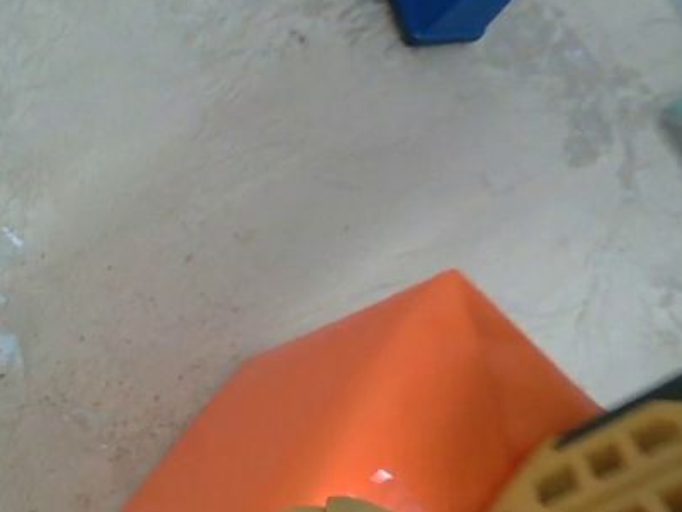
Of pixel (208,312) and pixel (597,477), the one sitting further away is pixel (208,312).
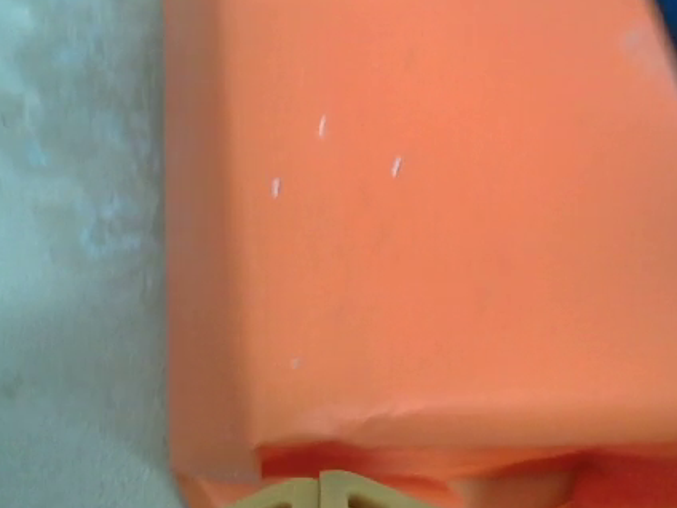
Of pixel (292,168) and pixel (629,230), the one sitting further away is pixel (629,230).
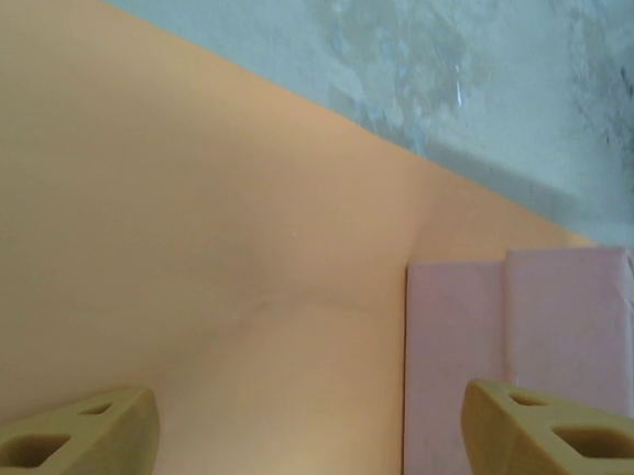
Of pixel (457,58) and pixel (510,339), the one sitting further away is pixel (457,58).
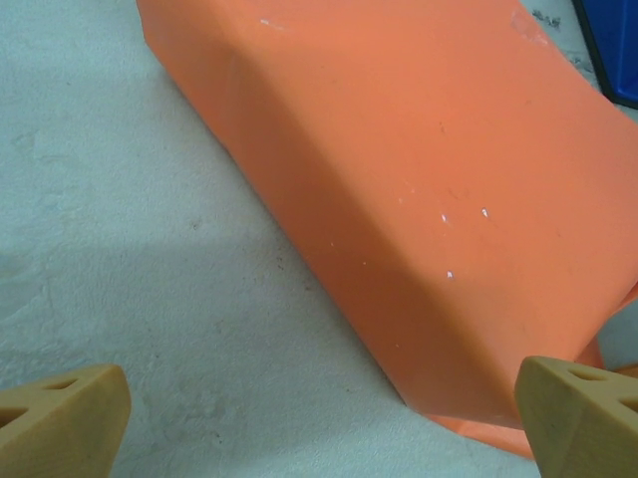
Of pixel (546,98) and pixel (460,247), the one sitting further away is pixel (546,98).
